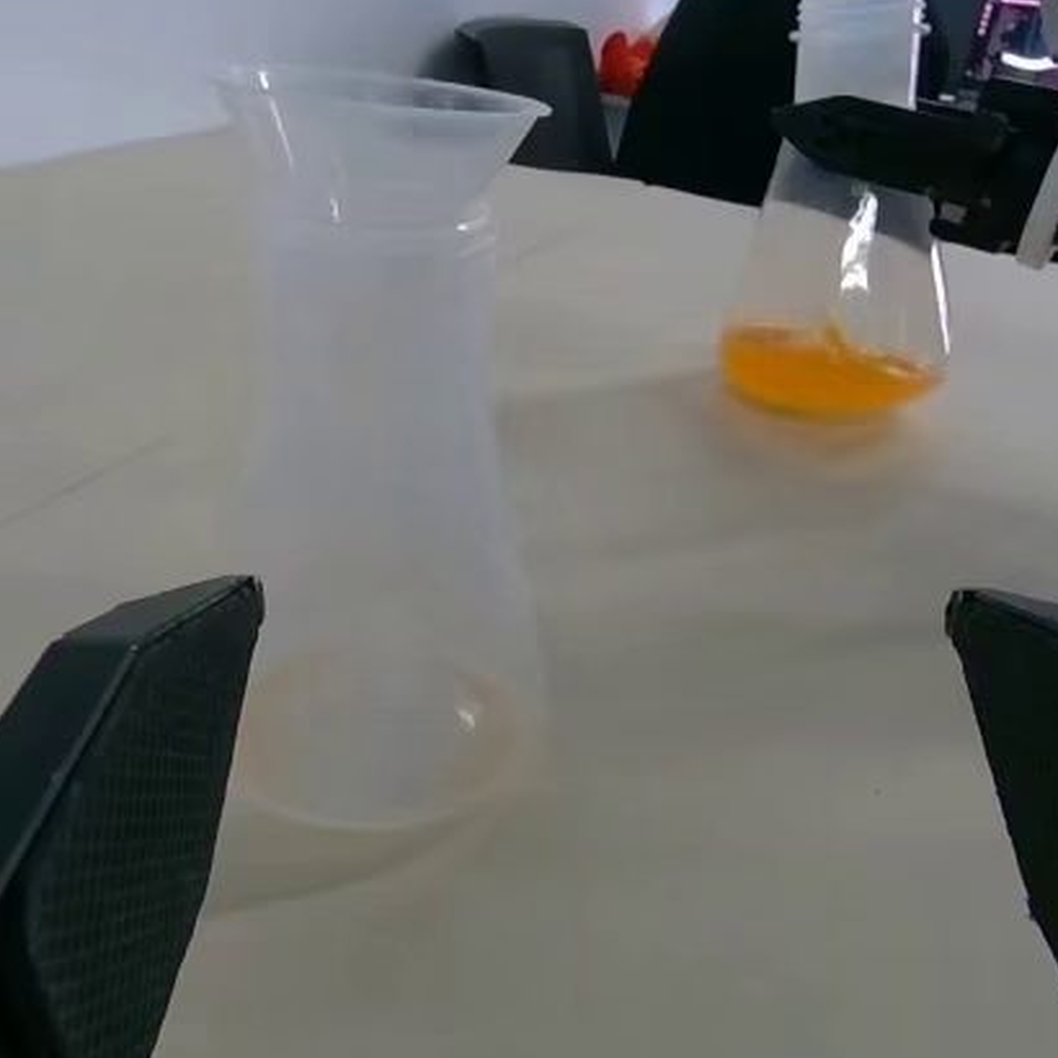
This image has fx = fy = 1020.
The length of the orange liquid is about 8 cm.
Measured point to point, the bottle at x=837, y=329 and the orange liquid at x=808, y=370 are 2 cm apart.
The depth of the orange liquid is 38 cm.
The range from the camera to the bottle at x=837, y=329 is 37 cm.
